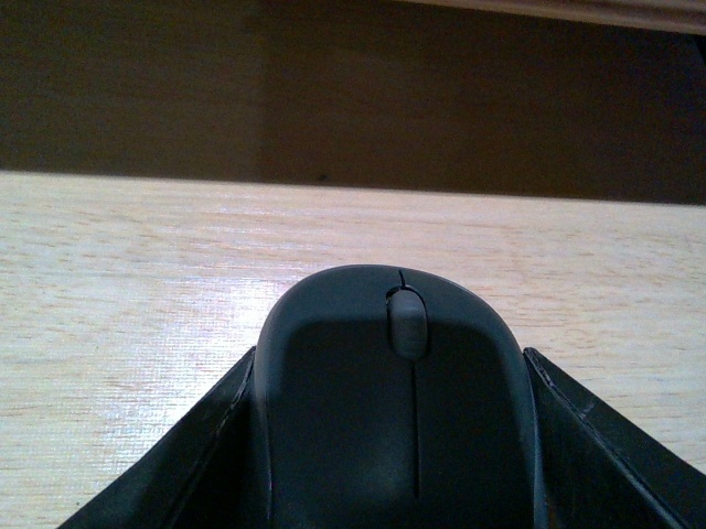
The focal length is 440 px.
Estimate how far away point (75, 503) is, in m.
0.089
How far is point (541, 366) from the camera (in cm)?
9.4
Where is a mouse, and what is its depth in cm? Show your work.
Location: (393, 419)
Edge pixels: (252, 396), (532, 396)
Size in the image = 532 − 252 = 280 px
Real size ≈ 5.4 cm
Distance = focal length × real size / size in the image = 440 × 5.4 / 280 = 8.5 cm
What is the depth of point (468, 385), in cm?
8.3
